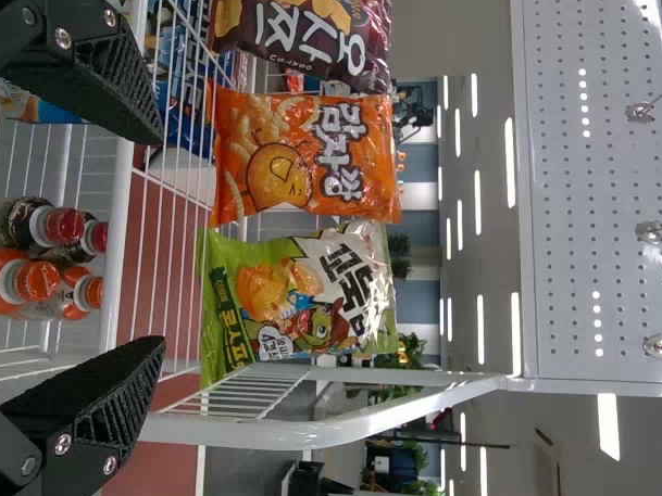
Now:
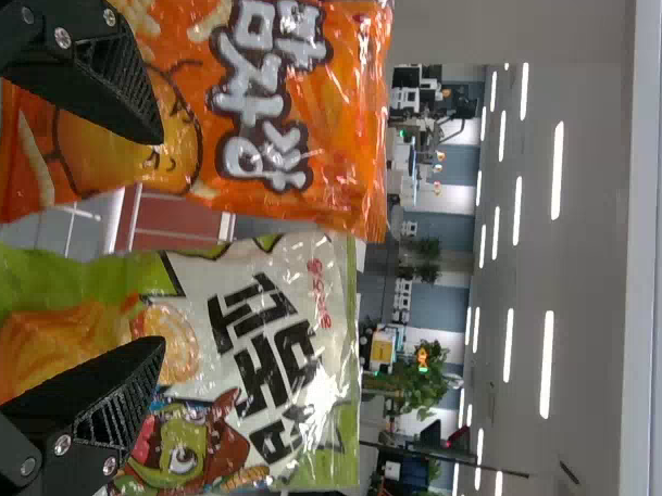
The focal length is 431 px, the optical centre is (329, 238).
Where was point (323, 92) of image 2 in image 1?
[366, 150]
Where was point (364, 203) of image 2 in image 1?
[390, 204]
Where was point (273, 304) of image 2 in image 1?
[351, 257]
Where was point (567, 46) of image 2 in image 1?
[504, 60]
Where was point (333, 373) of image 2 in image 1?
[382, 292]
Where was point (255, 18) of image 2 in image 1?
[331, 116]
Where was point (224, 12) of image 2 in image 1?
[316, 114]
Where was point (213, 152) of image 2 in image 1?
[318, 184]
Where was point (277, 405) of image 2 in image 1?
[360, 306]
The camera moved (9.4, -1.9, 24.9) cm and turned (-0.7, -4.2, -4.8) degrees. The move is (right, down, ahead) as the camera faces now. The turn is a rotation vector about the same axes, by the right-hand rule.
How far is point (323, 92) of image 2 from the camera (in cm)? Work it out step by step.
Same point in image 1: (366, 150)
Lens distortion: small
Corrected for the turn = (366, 150) rotated by (0.7, 4.2, 4.8) degrees = (406, 148)
Disparity in x = 406 - 323 = 83 px
Pixels from centre = 406 - 329 = 77 px
Depth = (focal length * move right - pixels from centre * move ahead) / disparity = (431 * 9.4 - 77 * 24.9) / 83 = (4051.4 - 1917.3) / 83 = 2134.1 / 83 = 25.7 cm
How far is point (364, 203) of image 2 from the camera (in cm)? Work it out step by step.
Same point in image 1: (390, 204)
Lens distortion: small
Corrected for the turn = (390, 204) rotated by (0.7, 4.2, 4.8) degrees = (426, 205)
Disparity in x = 426 - 364 = 62 px
Pixels from centre = 426 - 329 = 97 px
Depth = (focal length * move right - pixels from centre * move ahead) / disparity = (431 * 9.4 - 97 * 24.9) / 62 = (4051.4 - 2415.3) / 62 = 1636.1 / 62 = 26.4 cm
